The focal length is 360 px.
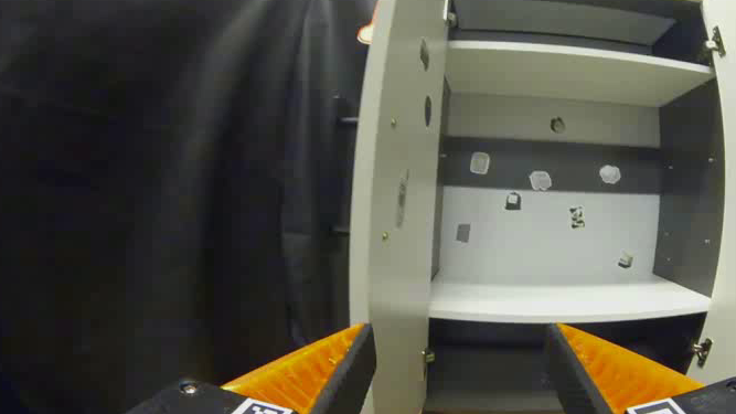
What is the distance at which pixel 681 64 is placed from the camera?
361 millimetres

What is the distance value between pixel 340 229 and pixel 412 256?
533 mm

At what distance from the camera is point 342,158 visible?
871 mm

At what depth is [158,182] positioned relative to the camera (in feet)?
1.68

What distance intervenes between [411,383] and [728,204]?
54.5cm

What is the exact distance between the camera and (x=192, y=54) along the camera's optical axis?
54.3 cm

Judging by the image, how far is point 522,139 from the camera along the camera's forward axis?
704 mm

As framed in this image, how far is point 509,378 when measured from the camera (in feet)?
1.75

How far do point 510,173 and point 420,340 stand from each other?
47.4 centimetres

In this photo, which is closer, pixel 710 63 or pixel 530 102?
pixel 710 63

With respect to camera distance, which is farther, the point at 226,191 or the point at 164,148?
the point at 226,191

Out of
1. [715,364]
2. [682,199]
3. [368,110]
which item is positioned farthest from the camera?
[682,199]

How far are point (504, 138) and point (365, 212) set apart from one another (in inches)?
23.25

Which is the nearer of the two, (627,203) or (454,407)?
(454,407)

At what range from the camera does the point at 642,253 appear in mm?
626

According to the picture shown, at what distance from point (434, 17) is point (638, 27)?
52.7cm

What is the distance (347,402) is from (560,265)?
2.415 ft

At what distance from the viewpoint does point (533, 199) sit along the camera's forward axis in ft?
2.32

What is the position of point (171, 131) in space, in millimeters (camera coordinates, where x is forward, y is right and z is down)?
(533, -351, -131)

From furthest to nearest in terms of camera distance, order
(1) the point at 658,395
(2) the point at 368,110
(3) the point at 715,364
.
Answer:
(3) the point at 715,364 → (2) the point at 368,110 → (1) the point at 658,395

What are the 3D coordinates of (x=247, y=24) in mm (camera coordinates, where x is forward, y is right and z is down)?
(666, -301, -442)

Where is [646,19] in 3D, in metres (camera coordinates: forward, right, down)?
(0.446, 0.537, -0.434)

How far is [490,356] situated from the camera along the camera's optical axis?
633 millimetres
